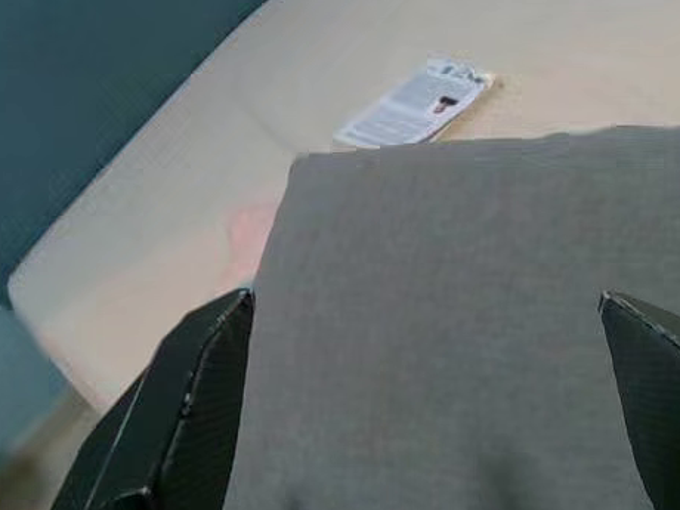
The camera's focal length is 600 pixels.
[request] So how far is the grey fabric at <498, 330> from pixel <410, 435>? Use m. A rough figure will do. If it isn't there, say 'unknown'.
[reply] approximately 0.06 m
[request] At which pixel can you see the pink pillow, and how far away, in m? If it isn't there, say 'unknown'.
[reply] unknown
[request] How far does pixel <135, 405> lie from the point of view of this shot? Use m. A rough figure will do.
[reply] approximately 0.08 m
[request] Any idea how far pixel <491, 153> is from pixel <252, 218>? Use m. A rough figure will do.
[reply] approximately 0.36 m
